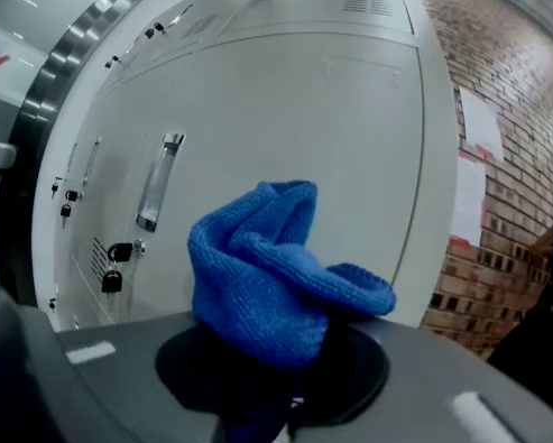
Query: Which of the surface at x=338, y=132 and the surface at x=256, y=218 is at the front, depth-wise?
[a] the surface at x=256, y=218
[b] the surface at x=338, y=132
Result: a
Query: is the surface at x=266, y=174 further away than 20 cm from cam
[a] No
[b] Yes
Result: a
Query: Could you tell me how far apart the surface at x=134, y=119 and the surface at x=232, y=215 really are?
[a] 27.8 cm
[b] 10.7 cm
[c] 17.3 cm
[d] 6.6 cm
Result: a
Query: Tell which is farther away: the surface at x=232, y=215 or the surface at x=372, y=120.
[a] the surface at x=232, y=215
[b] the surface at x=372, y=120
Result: b
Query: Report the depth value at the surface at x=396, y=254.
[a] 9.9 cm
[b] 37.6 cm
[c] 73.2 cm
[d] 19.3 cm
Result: a
